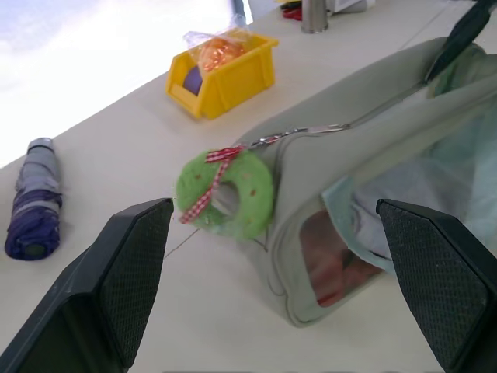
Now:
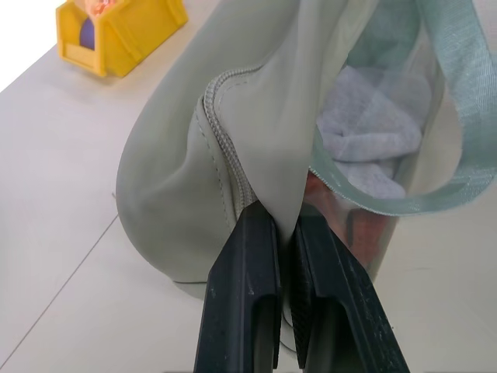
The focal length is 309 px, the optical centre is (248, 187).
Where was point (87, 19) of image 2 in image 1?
[195, 68]
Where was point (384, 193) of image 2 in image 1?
hidden
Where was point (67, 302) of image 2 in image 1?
hidden
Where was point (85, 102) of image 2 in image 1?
[176, 133]
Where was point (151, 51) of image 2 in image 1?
[238, 104]
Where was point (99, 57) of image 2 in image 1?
[199, 103]
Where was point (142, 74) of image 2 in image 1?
[228, 122]
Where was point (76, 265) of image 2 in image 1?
hidden
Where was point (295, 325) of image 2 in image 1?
on the gripper
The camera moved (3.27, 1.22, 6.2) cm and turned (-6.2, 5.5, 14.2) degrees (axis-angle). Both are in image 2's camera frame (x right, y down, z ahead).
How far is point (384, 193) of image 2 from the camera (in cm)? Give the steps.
Same point in image 1: hidden, so can't triangulate
Estimated depth ≈ 19.0 cm
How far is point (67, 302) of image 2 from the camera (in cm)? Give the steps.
Same point in image 1: hidden, so can't triangulate
Estimated depth ≈ 25.0 cm
